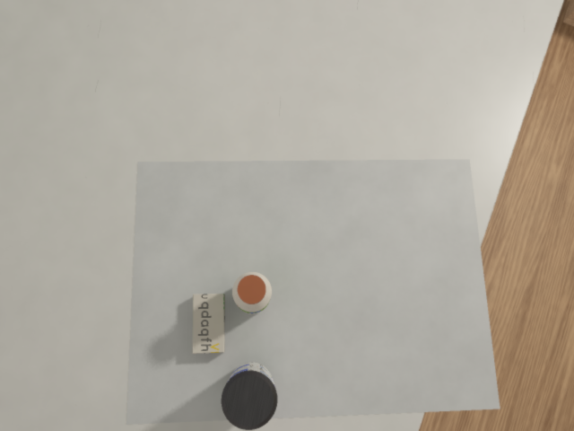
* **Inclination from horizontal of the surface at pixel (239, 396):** 0°
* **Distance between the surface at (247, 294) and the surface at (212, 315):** 9 cm
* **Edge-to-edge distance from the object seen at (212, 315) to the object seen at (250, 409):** 2 cm
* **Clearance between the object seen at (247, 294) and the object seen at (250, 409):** 6 cm
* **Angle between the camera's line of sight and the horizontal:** 76°
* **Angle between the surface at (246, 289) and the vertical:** 90°
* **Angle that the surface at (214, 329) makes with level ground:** 0°
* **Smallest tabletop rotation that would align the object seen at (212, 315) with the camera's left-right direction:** 88°
